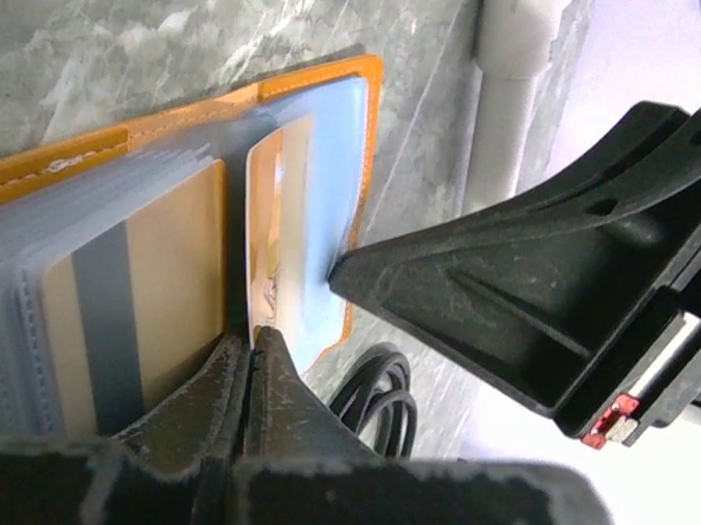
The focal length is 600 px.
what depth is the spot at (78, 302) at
8.0 cm

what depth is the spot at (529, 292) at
19.3 cm

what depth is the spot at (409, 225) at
27.8 cm

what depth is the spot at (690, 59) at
62.4 cm

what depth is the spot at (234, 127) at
13.3 cm

